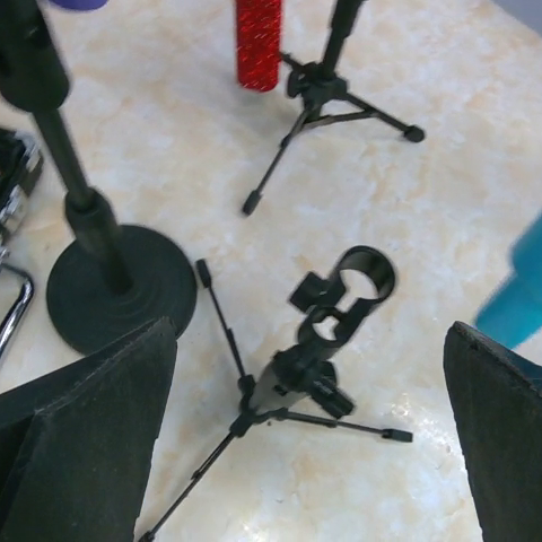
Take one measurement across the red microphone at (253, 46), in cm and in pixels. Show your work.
Real size ≈ 3.7 cm
Endpoints: (235, 46), (280, 46)
Apparent size = 280 − 235 = 45 px
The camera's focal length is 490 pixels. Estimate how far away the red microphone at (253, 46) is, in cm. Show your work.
Distance from the camera = focal length × real size / apparent size = 490 × 3.7 / 45 = 40.3 cm
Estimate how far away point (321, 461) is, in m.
0.363
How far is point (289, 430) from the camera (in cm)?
36.6
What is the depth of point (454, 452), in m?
0.384
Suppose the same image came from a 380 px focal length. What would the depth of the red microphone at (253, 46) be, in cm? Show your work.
Distance from the camera = focal length × real size / apparent size = 380 × 3.7 / 45 = 31.2 cm
